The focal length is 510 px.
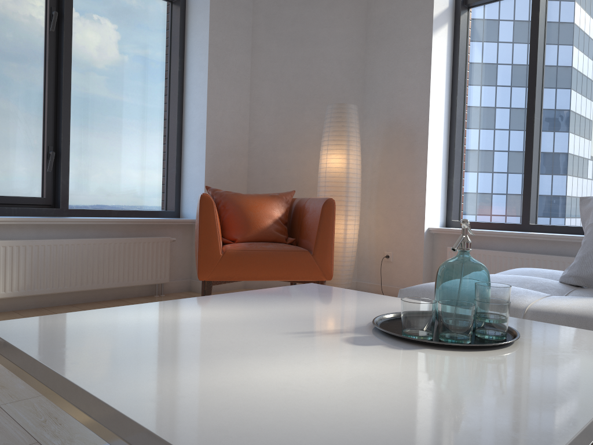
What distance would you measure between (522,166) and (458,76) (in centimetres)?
91

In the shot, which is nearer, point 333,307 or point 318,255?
point 333,307

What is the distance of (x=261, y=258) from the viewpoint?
3210 mm

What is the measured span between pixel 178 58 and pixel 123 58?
1.50 feet

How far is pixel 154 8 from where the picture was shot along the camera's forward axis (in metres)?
4.28

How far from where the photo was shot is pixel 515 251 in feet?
12.2

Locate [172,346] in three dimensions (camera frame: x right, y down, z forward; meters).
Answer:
(-0.24, 0.24, 1.00)

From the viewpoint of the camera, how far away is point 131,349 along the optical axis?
97 centimetres

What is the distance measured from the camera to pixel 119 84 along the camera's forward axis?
13.4ft

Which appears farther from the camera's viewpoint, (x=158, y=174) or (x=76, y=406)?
(x=158, y=174)

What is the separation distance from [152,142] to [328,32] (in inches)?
70.2

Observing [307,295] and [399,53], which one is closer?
[307,295]

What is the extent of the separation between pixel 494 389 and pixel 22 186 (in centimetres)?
362

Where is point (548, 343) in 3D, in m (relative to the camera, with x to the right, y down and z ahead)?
(0.55, 0.26, 1.12)

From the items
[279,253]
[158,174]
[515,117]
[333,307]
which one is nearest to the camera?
[333,307]

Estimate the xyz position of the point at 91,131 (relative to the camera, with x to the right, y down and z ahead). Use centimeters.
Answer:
(-157, -70, 395)

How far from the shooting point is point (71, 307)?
3447 mm

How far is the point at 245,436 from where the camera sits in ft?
2.03

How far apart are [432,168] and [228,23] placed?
206 cm

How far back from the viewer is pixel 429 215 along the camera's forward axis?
4.11 m

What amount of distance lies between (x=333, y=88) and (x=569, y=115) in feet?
6.12

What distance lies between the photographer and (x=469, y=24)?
430cm

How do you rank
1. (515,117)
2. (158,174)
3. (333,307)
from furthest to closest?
1. (158,174)
2. (515,117)
3. (333,307)
